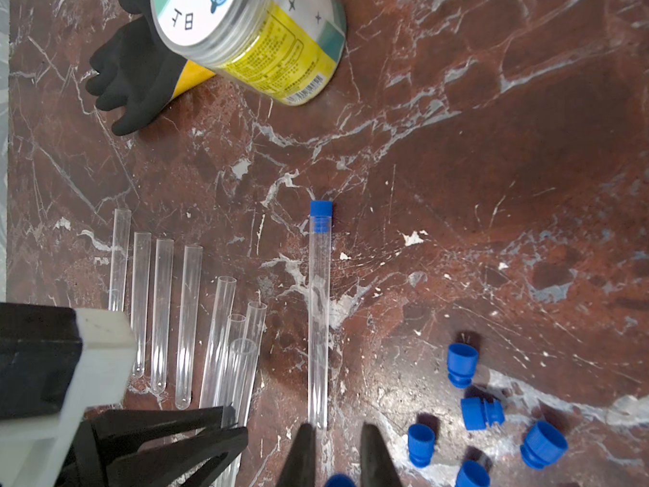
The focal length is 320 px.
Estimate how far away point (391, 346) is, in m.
0.213
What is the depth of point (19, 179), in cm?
51.3
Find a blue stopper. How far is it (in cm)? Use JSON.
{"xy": [543, 447], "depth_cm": 15.9}
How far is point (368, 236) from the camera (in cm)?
21.7
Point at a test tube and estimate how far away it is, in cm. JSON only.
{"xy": [165, 245], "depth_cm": 31.5}
